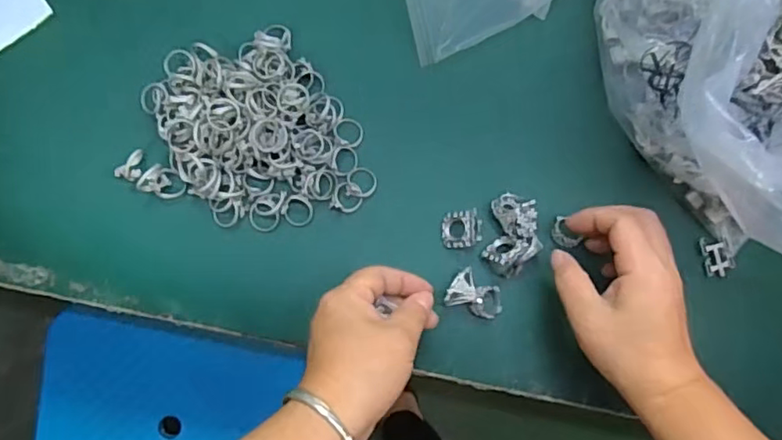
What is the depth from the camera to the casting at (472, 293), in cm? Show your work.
Opposite edges: (446, 289), (502, 308)
True size parallel to the image plane ~ 4.1 cm
Size in the image = sqrt((502 - 446)**2 + (308 - 289)**2) = 59 px
Focal length ~ 600 px
Depth = focal length * true size / size in the image = 600 * 4.1 / 59 = 41.7 cm
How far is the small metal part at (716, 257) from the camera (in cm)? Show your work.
Opposite edges: (716, 240), (716, 276)
True size parallel to the image plane ~ 2.6 cm
Size in the image = 276 - 240 = 36 px
Depth = focal length * true size / size in the image = 600 * 2.6 / 36 = 43.3 cm
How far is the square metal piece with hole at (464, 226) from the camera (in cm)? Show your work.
Opposite edges: (440, 228), (481, 228)
True size parallel to the image plane ~ 2.9 cm
Size in the image = 481 - 440 = 41 px
Depth = focal length * true size / size in the image = 600 * 2.9 / 41 = 42.4 cm
